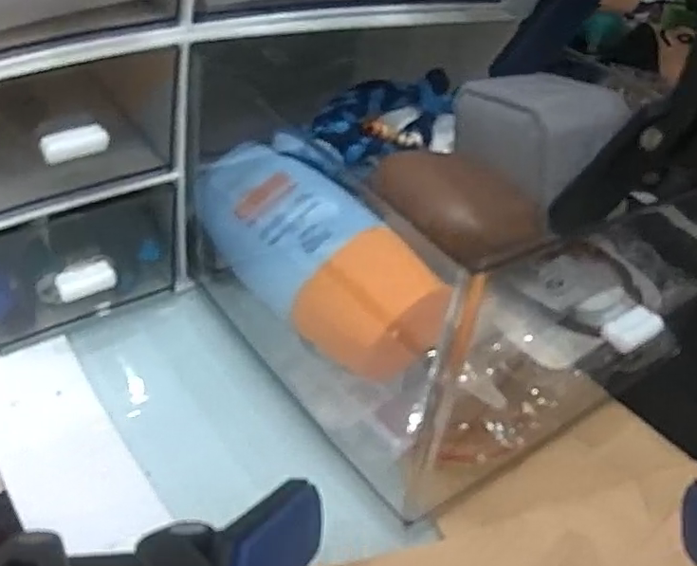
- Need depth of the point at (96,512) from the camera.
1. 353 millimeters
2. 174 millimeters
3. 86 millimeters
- 2
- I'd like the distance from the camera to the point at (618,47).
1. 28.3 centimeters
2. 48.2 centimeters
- 2
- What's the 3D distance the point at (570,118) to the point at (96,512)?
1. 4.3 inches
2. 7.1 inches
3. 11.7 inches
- 2
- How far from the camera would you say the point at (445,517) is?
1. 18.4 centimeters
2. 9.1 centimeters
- 1
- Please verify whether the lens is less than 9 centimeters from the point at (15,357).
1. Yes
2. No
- 2
